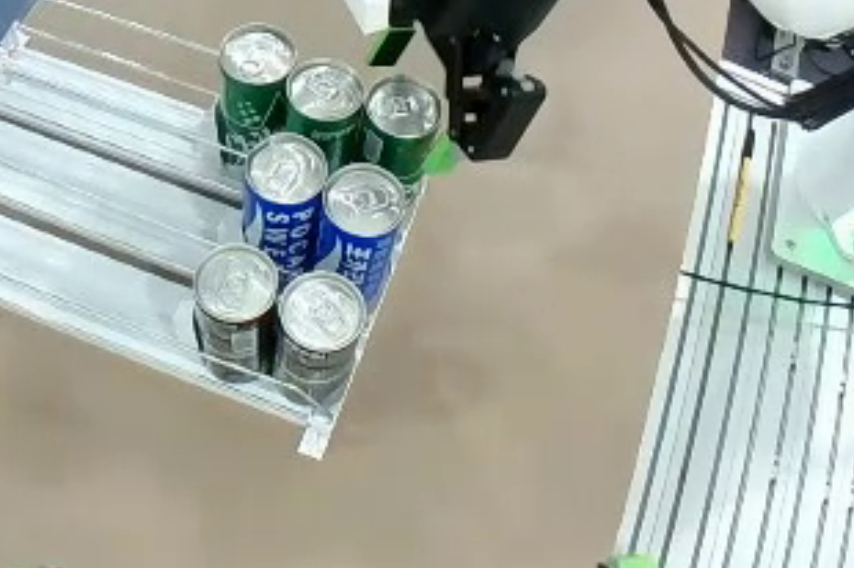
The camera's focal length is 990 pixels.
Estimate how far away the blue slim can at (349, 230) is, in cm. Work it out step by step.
Actual size ≈ 4.7 cm
Opposite edges: (321, 222), (395, 243)
Size in the image = √((395 - 321)² + (243 - 222)²) = 77 px
Distance from the camera = focal length · actual size / size in the image = 990 · 4.7 / 77 = 60.4 cm
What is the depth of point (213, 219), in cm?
74.1
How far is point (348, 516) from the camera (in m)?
0.661
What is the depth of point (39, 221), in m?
0.731
